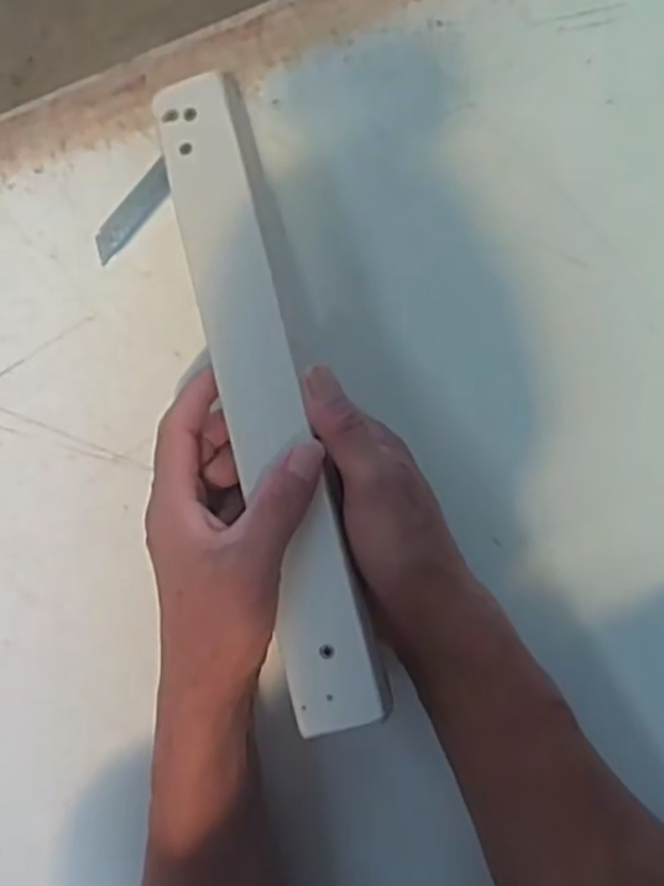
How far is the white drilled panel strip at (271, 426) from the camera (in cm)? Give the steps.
Endpoints: (183, 83), (346, 728)
Actual size ≈ 33.6 cm
Size in the image = √((346 - 183)² + (728 - 83)²) = 665 px
Focal length ≈ 880 px
Depth = focal length · actual size / size in the image = 880 · 33.6 / 665 = 44.5 cm
